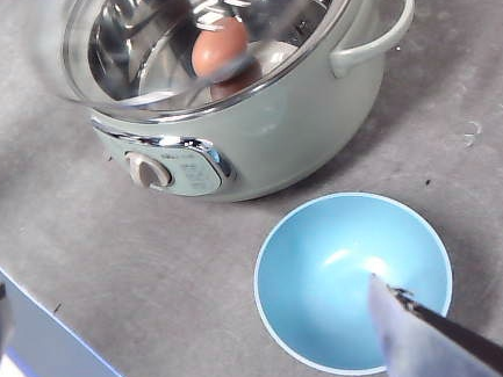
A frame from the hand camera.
Which edge of the image, left or right, is the gripper closer to than the raised lid at (128, 59) is?
A: left B: right
B: right
If someone looked at this image through the back of the sheet, on which side of the raised lid at (128, 59) would they see the brown egg at (218, 48), left or right?
A: left B: right
A: left
Should the camera swing left or right to carry the plate at (353, 280) away from the centre of the view?
A: right B: left
B: left
Measuring in pixels up from the bottom edge of the photo, is the raised lid at (128, 59) at a greater height than the open steamer at (279, 140)?
A: yes B: no
A: yes
